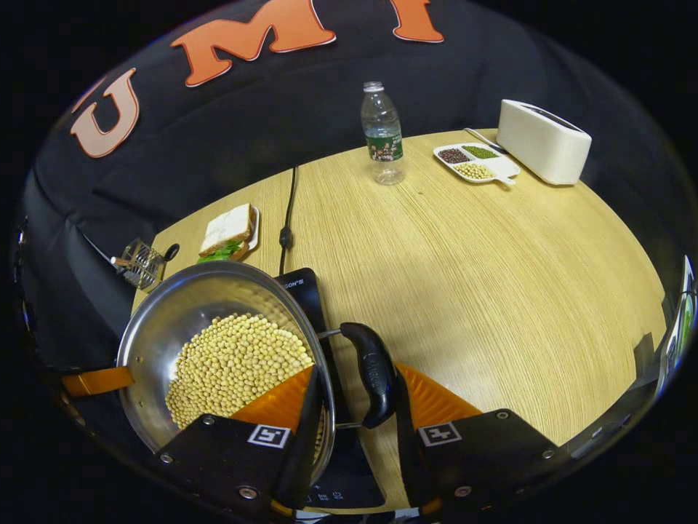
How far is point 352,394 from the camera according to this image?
20.2 centimetres

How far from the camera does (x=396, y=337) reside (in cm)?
24.4

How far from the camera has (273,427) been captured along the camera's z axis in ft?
0.215

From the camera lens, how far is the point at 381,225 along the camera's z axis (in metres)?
0.357

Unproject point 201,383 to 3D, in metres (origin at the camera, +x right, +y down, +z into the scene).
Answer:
(-0.158, 0.145, 0.176)

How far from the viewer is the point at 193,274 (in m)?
0.195

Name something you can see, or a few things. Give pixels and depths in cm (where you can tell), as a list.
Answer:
- round wooden table (502, 276): 25.5 cm
- white box (542, 140)
- steel pot (197, 306): 21.4 cm
- water bottle (382, 135)
- wire utensil basket (140, 266)
- black induction cooktop (299, 284): 25.6 cm

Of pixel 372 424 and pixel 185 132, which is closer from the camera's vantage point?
pixel 372 424

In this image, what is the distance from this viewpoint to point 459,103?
1.546 feet

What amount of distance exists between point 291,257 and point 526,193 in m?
0.453

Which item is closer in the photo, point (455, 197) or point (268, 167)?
point (455, 197)

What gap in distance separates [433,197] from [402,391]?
0.362m

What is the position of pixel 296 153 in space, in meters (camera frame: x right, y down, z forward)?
(-0.142, -0.330, 0.552)

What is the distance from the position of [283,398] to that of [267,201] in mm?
470

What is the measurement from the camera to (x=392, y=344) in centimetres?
24.0

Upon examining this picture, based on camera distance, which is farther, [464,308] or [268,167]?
[268,167]

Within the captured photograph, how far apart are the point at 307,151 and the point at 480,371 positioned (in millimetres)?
642

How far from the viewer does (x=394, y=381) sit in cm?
11.0
